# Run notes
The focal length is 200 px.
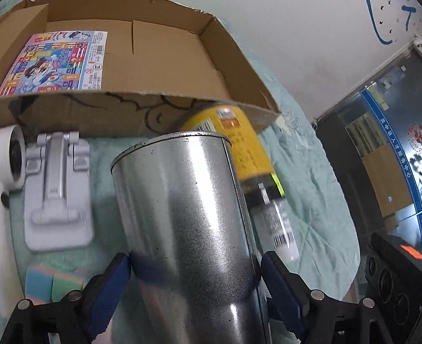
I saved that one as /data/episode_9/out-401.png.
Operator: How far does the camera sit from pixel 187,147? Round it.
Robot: 10 cm.
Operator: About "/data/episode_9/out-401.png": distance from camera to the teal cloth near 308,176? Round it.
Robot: 38 cm.
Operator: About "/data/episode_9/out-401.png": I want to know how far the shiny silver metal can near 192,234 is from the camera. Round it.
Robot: 9 cm.
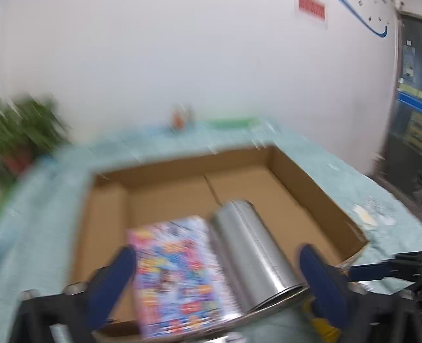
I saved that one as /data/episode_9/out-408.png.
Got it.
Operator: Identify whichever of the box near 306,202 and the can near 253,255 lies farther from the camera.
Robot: The box.
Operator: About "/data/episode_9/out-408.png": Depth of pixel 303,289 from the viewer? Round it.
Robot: 20 cm.
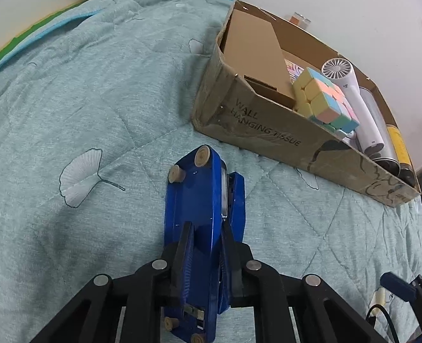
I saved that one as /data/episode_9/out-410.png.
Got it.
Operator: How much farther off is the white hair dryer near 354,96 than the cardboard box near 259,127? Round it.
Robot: 6 cm.
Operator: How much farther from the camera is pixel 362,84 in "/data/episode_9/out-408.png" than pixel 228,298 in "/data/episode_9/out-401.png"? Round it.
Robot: 113 cm.
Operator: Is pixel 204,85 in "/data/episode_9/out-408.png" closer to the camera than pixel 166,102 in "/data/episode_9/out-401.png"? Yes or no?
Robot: No.
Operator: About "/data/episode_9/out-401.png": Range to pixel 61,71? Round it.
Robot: 15 cm.
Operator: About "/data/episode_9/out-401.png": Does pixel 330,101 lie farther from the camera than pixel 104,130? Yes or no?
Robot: Yes.
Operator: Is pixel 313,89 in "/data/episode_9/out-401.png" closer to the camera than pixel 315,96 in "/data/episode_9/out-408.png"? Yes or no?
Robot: No.
